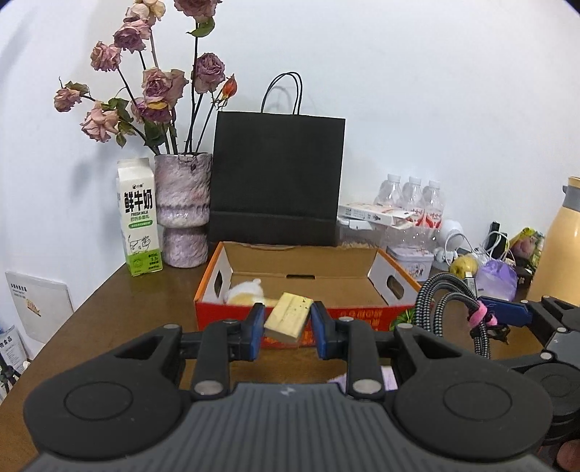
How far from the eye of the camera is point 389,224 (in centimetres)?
50.8

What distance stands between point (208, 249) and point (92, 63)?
0.48 m

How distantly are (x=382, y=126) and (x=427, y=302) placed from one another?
0.56 meters

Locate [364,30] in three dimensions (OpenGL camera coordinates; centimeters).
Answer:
(19.1, 53.1, -50.7)

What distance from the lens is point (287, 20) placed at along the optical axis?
49.5 cm

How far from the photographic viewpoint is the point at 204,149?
23.40 inches

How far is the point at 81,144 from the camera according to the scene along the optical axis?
548mm

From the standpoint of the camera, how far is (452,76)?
0.54 m

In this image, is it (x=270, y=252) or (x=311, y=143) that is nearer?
(x=311, y=143)

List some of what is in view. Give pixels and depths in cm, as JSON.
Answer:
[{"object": "wooden block", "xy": [289, 317], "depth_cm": 14.7}, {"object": "red box", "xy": [304, 286], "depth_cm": 52.1}]

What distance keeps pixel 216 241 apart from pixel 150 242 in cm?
14.1

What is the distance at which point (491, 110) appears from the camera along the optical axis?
0.57 m

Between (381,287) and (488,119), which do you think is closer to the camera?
(381,287)

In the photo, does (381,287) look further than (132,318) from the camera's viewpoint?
Yes

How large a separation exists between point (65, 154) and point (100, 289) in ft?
1.51

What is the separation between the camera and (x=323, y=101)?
57.1 cm

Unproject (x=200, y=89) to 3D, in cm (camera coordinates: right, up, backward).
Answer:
(-15.0, 25.9, -39.1)

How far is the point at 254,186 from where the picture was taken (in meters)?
0.52
